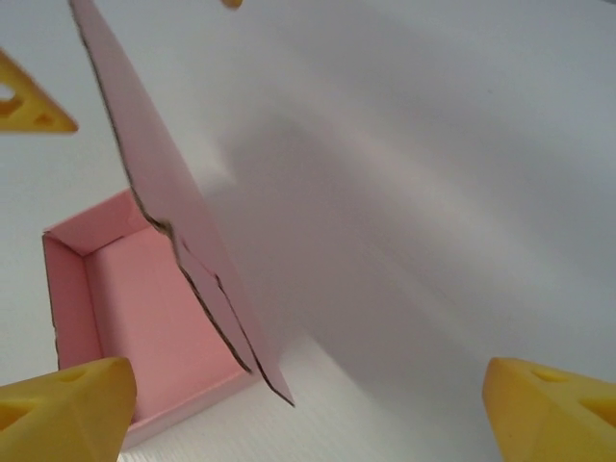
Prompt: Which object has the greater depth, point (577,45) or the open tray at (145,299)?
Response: point (577,45)

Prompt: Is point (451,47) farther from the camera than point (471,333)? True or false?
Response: True.

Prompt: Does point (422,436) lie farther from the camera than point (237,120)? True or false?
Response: False.

